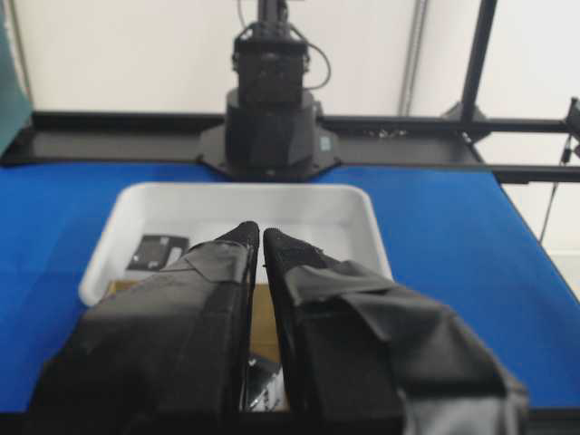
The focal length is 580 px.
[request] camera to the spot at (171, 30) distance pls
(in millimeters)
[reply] 1253 mm
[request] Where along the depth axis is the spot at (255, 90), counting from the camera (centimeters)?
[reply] 69.6 cm
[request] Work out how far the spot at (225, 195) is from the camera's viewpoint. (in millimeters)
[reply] 647 mm
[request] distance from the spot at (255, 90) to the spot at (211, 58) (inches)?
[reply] 24.9 in
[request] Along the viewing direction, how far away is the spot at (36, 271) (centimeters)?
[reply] 56.1 cm
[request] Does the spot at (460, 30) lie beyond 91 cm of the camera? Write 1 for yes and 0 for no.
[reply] 1
